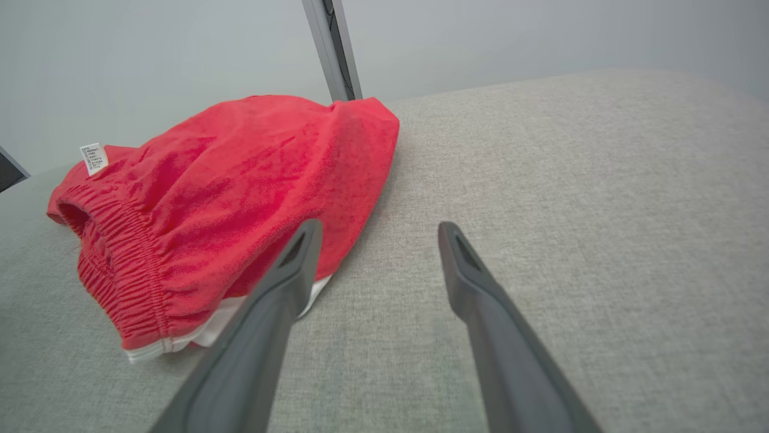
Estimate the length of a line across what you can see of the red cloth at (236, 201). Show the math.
Actual size ≈ 20.5 cm
Edge pixels: (78, 272), (397, 130)
Size in pixels = √((397 − 78)² + (272 − 130)²) = 349 px
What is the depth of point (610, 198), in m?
0.173
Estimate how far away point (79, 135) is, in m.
0.733
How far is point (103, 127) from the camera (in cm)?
71.7
